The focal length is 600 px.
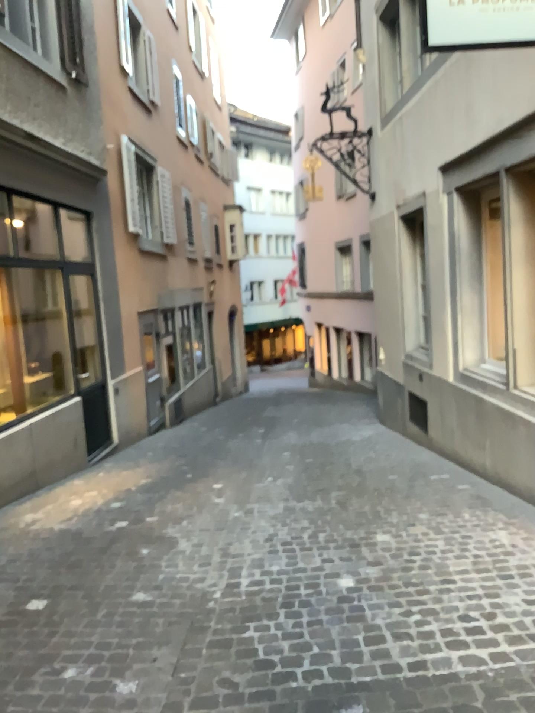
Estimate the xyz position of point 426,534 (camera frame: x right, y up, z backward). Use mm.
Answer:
(1000, -1163, -3748)

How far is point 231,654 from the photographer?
2.53 meters

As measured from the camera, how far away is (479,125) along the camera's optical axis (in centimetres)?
455

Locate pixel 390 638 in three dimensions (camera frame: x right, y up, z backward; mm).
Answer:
(526, -1229, -2549)

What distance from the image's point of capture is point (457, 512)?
4.12 meters

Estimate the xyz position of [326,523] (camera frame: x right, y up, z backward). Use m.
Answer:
(0.42, -1.22, -4.18)

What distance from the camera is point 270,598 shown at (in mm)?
3049

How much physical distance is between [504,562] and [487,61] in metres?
3.52

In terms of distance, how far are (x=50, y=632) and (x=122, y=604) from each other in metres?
0.39

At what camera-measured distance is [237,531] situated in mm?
4168

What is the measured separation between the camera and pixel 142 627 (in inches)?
112

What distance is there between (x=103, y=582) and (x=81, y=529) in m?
1.14

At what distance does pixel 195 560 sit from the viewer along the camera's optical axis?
3.67m

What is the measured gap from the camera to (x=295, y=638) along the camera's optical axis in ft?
8.61

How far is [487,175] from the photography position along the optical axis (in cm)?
462
